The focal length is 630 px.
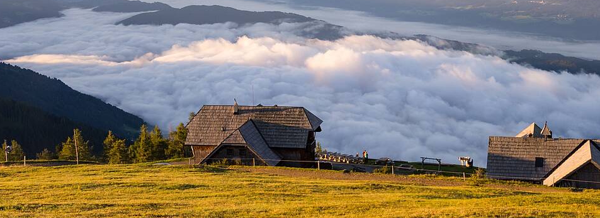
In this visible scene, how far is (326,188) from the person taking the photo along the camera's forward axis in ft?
133

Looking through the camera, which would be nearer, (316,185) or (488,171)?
(316,185)

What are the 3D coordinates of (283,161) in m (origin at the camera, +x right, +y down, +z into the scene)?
(-1.38, 5.08, 61.01)

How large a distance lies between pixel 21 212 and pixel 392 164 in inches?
1478

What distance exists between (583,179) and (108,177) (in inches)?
1438

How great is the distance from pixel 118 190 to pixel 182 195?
199 inches

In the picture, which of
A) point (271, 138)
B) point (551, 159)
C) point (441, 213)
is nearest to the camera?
point (441, 213)

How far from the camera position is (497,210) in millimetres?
26165

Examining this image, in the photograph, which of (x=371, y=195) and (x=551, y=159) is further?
(x=551, y=159)

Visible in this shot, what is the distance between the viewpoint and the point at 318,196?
35857 millimetres

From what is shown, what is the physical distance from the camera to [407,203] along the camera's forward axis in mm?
32374

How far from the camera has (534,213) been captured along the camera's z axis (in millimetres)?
25561

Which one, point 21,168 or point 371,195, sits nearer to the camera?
point 371,195

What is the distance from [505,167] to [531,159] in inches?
93.8

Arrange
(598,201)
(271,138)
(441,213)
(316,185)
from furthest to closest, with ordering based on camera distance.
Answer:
(271,138) > (316,185) > (598,201) > (441,213)

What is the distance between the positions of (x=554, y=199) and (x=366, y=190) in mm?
12190

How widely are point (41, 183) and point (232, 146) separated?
763 inches

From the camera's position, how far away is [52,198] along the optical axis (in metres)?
37.2

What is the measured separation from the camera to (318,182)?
43783mm

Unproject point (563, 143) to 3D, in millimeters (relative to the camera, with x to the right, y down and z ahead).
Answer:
(23704, 3164, 53613)

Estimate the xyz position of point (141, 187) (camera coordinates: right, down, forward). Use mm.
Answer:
(-9725, 4936, 41366)

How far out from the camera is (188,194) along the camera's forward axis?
38121 mm

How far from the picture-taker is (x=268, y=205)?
1249 inches
